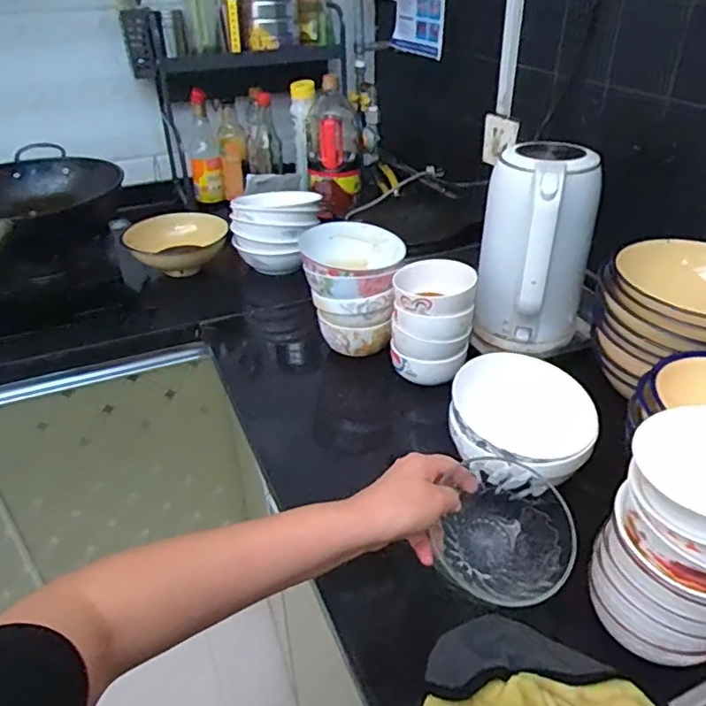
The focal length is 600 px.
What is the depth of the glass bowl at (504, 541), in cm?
50.9
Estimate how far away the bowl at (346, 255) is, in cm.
83.1
